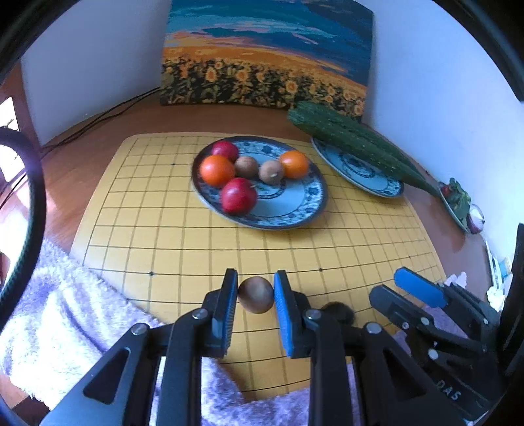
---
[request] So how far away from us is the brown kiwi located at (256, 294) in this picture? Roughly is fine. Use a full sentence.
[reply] The brown kiwi located at (256, 294) has a depth from the camera of 0.11 metres.
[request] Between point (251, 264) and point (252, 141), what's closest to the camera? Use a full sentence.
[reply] Of the two, point (251, 264) and point (252, 141), the one nearest the camera is point (251, 264).
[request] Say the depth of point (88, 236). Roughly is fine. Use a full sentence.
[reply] The camera is separated from point (88, 236) by 0.14 metres.
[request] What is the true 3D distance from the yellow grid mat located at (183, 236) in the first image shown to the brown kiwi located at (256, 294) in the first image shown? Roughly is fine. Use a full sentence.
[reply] Taking depth into account, the yellow grid mat located at (183, 236) in the first image shown and the brown kiwi located at (256, 294) in the first image shown are 0.09 metres apart.
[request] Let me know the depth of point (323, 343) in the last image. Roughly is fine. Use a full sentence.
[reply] The camera is separated from point (323, 343) in the last image by 0.06 metres.
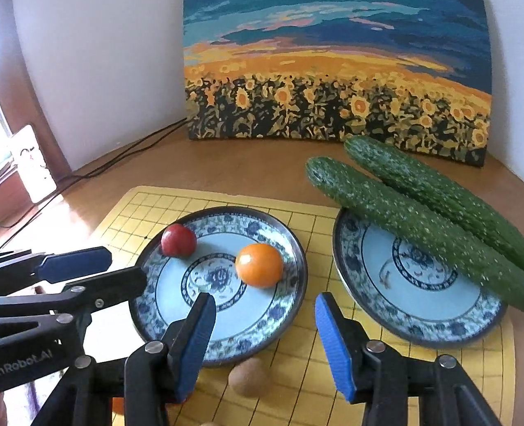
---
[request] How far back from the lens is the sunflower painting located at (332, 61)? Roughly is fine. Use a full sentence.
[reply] The sunflower painting located at (332, 61) appears at a camera distance of 0.30 metres.
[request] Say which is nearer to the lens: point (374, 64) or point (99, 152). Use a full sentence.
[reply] Weighing point (374, 64) against point (99, 152) for camera distance, the nearer is point (374, 64).
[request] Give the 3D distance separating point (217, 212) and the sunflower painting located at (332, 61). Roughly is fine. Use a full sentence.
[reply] Measured in 3D, the distance from point (217, 212) to the sunflower painting located at (332, 61) is 0.26 metres.
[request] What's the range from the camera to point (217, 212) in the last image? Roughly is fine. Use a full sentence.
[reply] The z-distance from the camera to point (217, 212) in the last image is 0.24 metres.
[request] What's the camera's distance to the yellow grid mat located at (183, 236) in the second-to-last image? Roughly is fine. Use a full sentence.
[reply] In camera coordinates, the yellow grid mat located at (183, 236) in the second-to-last image has a depth of 0.17 metres.
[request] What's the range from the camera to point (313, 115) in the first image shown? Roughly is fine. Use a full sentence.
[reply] Along the camera's viewing axis, point (313, 115) in the first image shown is 0.26 metres out.
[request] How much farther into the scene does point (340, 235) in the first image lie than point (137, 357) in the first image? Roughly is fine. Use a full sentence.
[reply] Point (340, 235) in the first image is farther from the camera than point (137, 357) in the first image by 0.15 metres.
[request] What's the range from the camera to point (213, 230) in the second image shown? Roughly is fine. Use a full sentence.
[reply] The image puts point (213, 230) in the second image shown at a depth of 0.24 metres.
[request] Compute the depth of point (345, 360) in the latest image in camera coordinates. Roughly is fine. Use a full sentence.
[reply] Point (345, 360) in the latest image appears at a camera distance of 0.07 metres.
